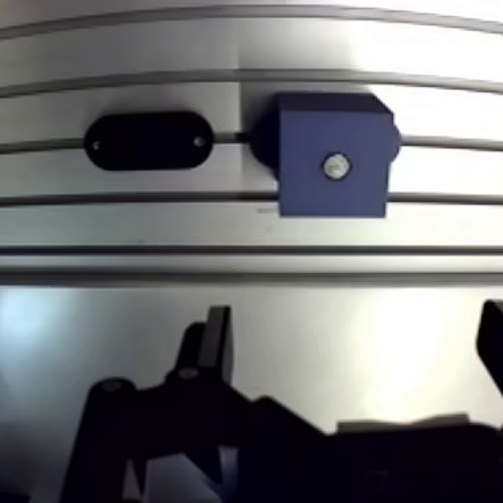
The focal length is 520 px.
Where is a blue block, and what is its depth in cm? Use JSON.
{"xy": [331, 150], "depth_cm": 32.9}
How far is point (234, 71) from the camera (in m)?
0.376
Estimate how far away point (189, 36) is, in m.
0.356
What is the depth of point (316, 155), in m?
0.331
